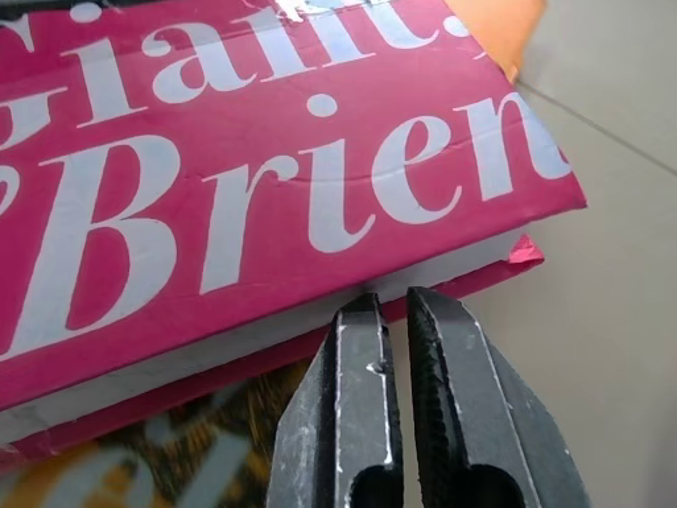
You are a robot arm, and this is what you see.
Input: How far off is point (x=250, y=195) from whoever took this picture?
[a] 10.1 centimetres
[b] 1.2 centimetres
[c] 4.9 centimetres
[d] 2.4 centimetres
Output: [a]
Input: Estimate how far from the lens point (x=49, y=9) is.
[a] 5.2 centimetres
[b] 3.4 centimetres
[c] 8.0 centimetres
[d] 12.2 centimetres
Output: [d]
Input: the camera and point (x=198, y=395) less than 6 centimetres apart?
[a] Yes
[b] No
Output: [b]
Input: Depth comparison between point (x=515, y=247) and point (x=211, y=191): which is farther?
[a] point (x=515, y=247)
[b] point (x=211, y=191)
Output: [a]
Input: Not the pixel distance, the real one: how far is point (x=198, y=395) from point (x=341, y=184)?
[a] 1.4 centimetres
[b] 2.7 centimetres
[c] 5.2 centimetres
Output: [c]
